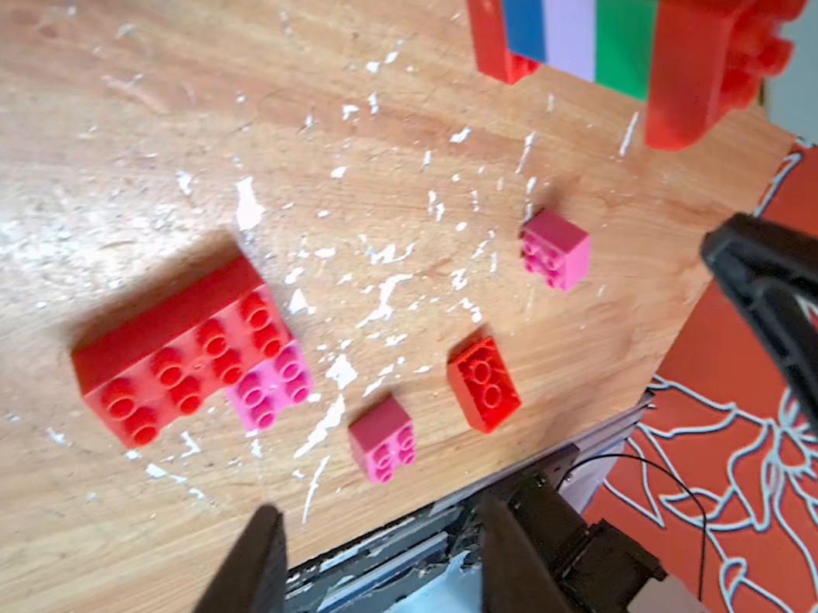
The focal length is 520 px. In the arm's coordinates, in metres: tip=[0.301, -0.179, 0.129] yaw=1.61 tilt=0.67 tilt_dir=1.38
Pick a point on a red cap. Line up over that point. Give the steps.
Red cap: at (700, 42)
Spot straight below the gripper: (165, 236)
Gap right in the image ≈ 0.118 m
Gap up in the image ≈ 0.057 m
Image right, in the arm's axes = (cos(yaw), sin(yaw)) = (cos(1.61), sin(1.61)) = (-0.039, 0.999)
Image up, in the arm's axes = (-sin(yaw), cos(yaw)) = (-0.999, -0.039)
Move = gap right * image right + gap up * image up = 0.118 * (-0.039, 0.999) + 0.057 * (-0.999, -0.039) = (-0.062, 0.116) m
Goal = tip + move = (0.301, -0.179) + (-0.062, 0.116) = (0.239, -0.063) m
Distance to move = sqrt((-0.062)^2 + 0.116^2) = 0.132 m
Lined up to begin with (within 0.02 m)? 0.132 >= 0.02, so no
